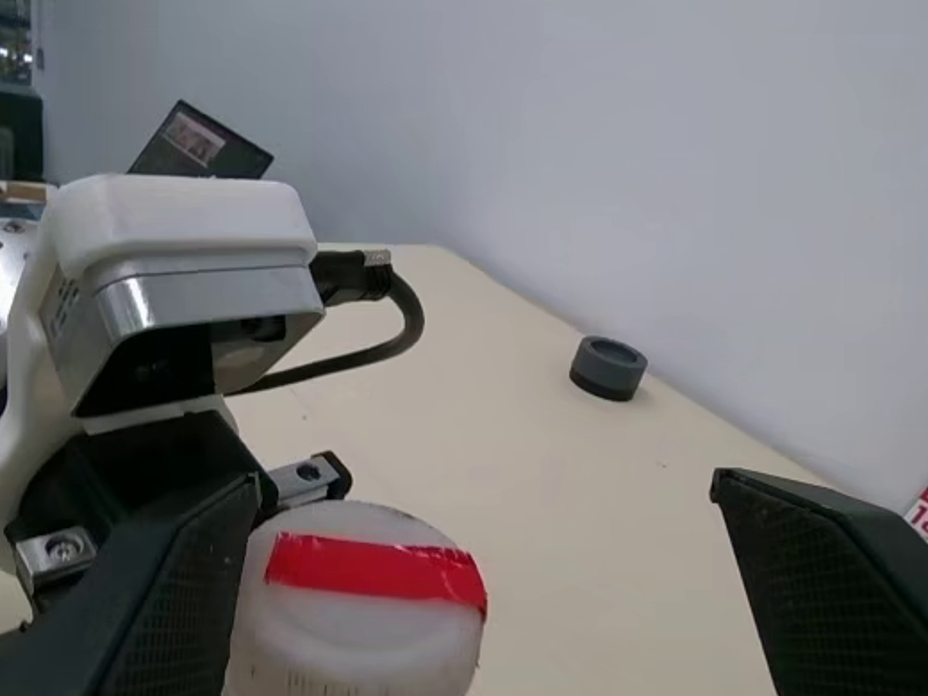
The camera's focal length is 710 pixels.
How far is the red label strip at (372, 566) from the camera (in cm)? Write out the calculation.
Actual size ≈ 3.6 cm
Edge pixels: (273, 550), (484, 586)
Size in the image = √((484 − 273)² + (586 − 550)²) = 214 px
Distance = focal length × actual size / size in the image = 710 × 3.6 / 214 = 11.9 cm
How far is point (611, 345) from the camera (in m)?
0.68
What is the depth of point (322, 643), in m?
0.10
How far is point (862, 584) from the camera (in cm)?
7.0
